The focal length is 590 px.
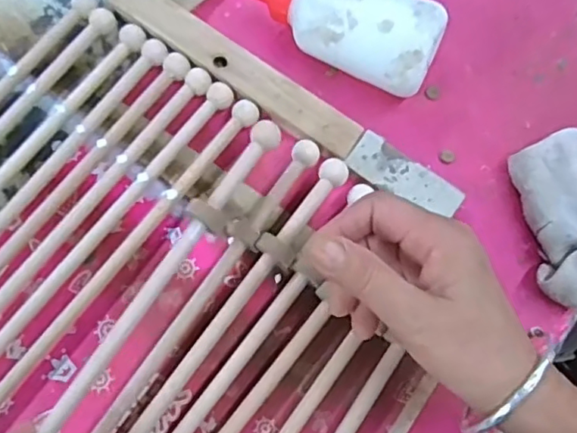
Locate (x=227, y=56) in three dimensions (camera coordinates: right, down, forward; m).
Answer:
(-0.043, -0.113, 0.428)

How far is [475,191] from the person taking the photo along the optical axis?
1.378 feet

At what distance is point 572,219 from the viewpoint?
0.386 meters

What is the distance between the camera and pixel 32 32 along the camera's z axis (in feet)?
1.476

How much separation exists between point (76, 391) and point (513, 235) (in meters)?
0.299

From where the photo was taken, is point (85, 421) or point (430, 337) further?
point (85, 421)

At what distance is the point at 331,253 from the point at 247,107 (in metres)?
0.169

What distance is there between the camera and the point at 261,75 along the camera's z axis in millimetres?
425

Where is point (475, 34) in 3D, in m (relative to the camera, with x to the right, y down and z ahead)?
(0.140, -0.135, 0.451)

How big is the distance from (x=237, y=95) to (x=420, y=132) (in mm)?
135

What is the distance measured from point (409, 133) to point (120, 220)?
0.703 ft

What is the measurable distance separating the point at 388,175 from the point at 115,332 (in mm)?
205

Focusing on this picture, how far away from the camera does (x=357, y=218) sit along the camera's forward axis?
314mm

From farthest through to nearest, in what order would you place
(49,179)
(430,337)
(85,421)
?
(49,179) > (85,421) > (430,337)

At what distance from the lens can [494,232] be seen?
40.8cm

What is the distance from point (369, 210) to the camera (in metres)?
0.311

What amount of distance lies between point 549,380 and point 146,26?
0.347 meters

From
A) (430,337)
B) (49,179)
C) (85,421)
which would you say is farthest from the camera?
(49,179)

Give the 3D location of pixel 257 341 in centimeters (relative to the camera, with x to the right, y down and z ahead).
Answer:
(-2.1, 8.3, 38.8)

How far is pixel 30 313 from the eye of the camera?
391mm

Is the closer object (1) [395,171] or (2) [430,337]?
(2) [430,337]

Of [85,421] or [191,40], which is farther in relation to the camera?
[191,40]

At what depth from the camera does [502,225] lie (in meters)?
0.411
